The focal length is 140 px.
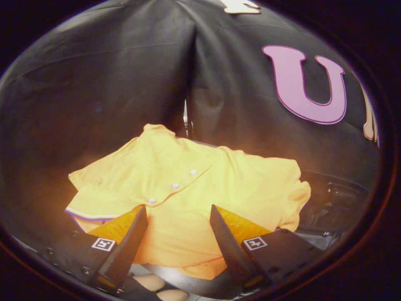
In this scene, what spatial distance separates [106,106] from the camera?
0.294 m

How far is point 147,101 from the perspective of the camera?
0.371 meters

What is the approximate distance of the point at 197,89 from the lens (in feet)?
1.484

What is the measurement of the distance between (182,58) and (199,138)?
0.364 meters

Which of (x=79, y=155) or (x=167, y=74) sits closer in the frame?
(x=79, y=155)

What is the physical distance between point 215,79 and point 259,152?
1.140ft

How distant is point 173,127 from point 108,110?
0.808 ft

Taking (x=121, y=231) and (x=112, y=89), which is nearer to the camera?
(x=121, y=231)

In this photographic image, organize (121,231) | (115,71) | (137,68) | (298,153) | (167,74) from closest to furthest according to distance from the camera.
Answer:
(121,231), (115,71), (137,68), (167,74), (298,153)

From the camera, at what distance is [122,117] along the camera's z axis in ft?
1.122

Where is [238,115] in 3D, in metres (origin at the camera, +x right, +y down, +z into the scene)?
(0.142, -0.148, 0.481)

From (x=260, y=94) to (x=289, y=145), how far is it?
0.221 meters

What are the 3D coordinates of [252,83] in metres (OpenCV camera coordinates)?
(0.181, -0.258, 0.388)

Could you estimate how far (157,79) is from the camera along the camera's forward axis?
0.351 m

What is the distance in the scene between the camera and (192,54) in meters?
0.367

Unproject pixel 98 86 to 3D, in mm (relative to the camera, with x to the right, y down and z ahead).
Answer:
(-262, -202, 249)

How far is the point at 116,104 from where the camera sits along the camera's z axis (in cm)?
31.4

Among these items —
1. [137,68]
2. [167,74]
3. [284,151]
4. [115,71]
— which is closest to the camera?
[115,71]

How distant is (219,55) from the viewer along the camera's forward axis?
36.6cm

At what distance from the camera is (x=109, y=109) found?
0.303 metres

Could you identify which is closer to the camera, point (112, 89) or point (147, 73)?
point (112, 89)

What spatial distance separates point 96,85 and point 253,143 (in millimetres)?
563

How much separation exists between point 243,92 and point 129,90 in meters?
0.367
